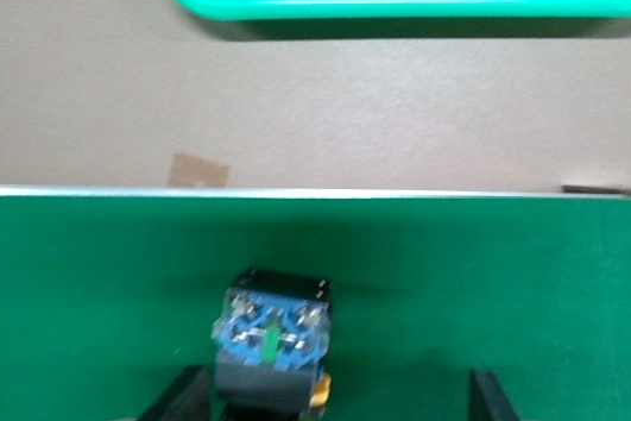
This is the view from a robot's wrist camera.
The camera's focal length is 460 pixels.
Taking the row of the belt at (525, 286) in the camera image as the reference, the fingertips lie below it.
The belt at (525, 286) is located 3.0 in from the end effector's fingertips.
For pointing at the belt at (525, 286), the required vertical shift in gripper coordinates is up.
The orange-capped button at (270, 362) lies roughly 1.6 in from the fingertips.
